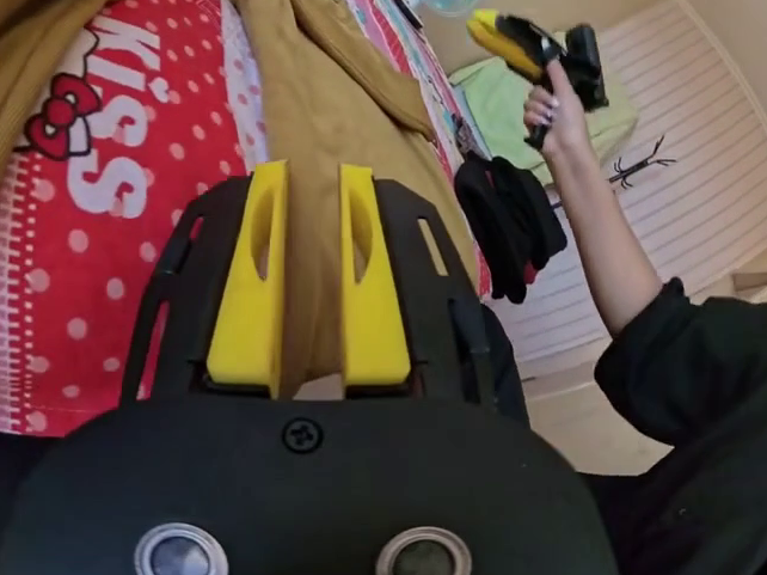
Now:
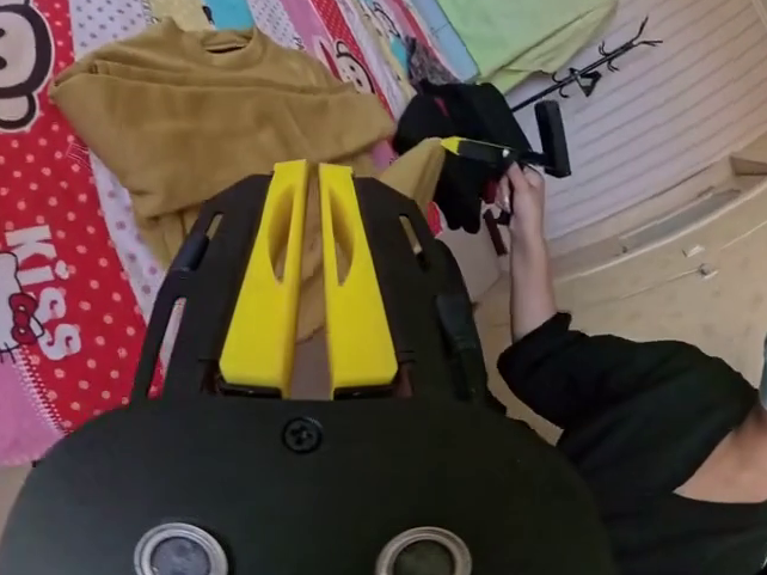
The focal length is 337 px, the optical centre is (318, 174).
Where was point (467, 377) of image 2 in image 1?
on the gripper
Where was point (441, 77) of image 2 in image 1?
[483, 154]
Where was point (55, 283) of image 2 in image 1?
[134, 94]
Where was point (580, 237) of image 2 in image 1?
[575, 352]
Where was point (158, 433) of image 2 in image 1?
on the gripper
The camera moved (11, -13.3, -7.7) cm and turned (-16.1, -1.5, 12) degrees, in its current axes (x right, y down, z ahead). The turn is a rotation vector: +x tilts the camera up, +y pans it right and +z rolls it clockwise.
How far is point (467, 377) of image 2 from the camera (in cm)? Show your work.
In image 1: it moves with the camera, so can't triangulate
Estimated depth ≈ 6.0 cm
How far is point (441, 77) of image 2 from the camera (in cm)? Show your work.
In image 1: (483, 154)
Lens distortion: too large to triangulate
Estimated depth ≈ 101.2 cm
